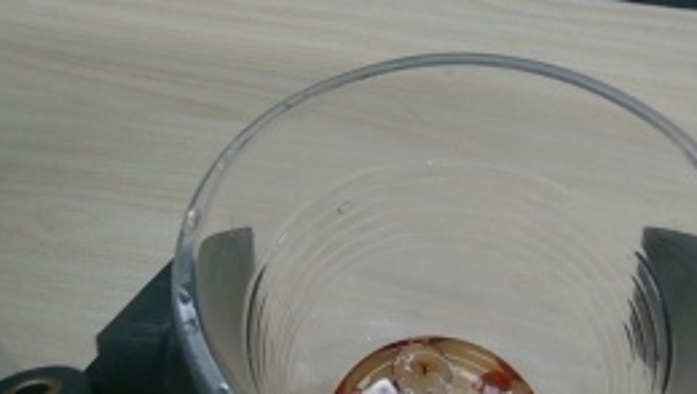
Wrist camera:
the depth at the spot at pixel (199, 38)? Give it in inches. Maybe 10.4 in.
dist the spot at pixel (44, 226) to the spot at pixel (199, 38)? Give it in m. It comes to 0.109 m.
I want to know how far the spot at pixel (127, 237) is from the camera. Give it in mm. 193 mm.
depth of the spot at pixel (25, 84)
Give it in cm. I'd estimate 24.9 cm.
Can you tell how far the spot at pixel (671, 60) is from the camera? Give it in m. 0.240 m.
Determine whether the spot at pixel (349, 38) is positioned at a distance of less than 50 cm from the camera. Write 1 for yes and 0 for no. 1
